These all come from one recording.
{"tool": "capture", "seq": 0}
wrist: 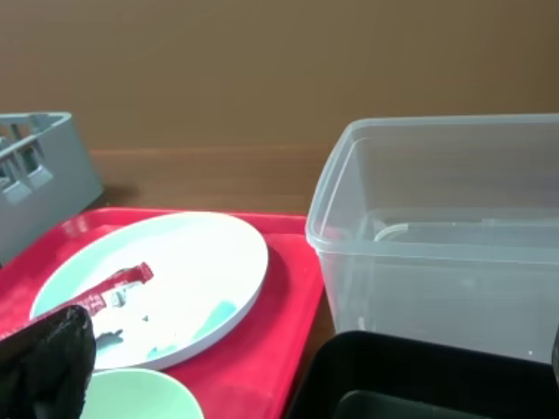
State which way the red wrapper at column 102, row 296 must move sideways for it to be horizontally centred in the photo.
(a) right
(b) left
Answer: a
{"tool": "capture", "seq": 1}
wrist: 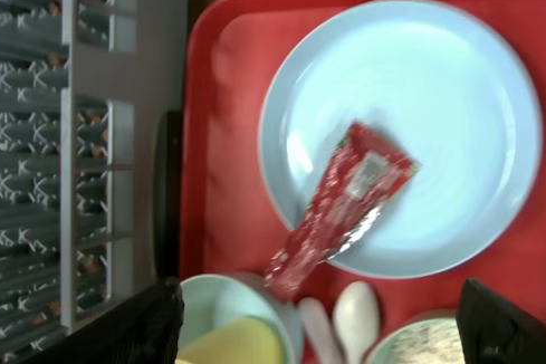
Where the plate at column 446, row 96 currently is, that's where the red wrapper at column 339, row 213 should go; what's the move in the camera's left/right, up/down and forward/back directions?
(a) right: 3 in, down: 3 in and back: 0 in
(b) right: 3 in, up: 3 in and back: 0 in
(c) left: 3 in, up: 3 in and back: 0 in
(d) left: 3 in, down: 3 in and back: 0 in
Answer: b
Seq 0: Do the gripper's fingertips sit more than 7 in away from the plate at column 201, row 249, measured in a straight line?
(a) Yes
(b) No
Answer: a
